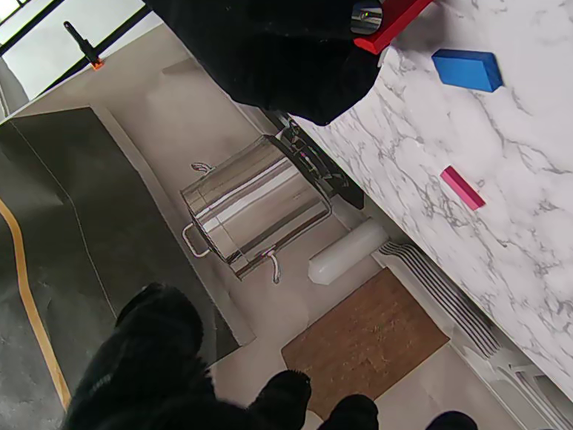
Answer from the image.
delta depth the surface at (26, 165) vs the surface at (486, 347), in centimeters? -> 40.8 centimeters
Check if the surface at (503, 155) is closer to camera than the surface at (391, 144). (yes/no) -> yes
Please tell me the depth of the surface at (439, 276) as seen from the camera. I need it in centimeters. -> 67.4 centimeters
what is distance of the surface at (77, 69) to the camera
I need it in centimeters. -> 106.6 centimeters
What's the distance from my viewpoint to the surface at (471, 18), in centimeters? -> 19.9 centimeters
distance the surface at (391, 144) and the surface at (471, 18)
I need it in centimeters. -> 23.6 centimeters
